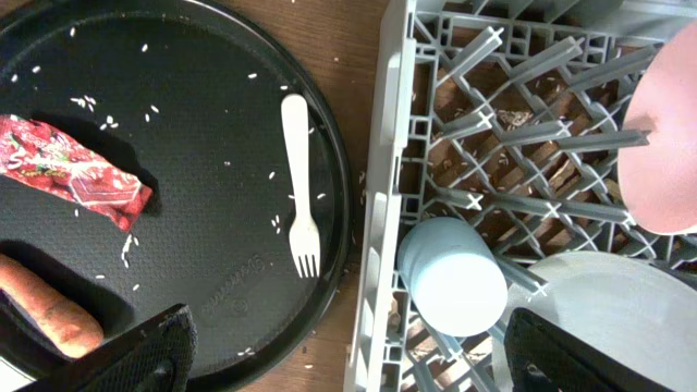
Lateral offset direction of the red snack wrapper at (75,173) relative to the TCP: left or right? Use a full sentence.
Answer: To reach the red snack wrapper at (75,173), the hand has to go left.
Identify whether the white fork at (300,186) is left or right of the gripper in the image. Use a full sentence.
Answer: Relative to my fingers, the white fork at (300,186) is on my left.
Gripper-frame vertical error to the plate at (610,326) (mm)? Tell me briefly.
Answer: It's 116 mm down.
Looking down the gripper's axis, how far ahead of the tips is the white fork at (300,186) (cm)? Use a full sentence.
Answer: To be level with the white fork at (300,186), the gripper must still advance 21.0 cm.
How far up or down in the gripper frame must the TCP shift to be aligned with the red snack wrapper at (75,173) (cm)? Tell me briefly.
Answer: The gripper should go 3.6 cm down.
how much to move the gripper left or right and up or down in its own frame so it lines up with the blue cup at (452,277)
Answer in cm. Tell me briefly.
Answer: You'd move 6.6 cm to the right and 6.6 cm down.
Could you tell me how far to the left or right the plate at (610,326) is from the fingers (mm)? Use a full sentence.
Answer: Measured left/right from the fingertips, the plate at (610,326) sits 187 mm to the right.
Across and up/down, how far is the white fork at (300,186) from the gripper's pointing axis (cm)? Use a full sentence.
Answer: The gripper should go 4.1 cm to the left and 5.0 cm down.
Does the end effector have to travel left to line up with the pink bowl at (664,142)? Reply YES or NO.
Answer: NO
